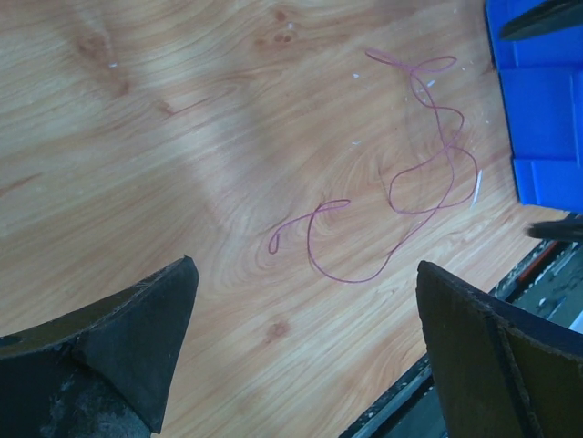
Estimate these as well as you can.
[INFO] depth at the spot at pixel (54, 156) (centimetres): 16.3
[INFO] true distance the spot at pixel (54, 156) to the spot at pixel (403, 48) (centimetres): 21.0
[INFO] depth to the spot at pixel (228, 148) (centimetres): 20.3
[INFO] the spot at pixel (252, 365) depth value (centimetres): 23.7
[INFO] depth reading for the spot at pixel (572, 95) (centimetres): 26.7
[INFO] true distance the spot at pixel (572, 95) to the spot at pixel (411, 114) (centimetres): 11.6
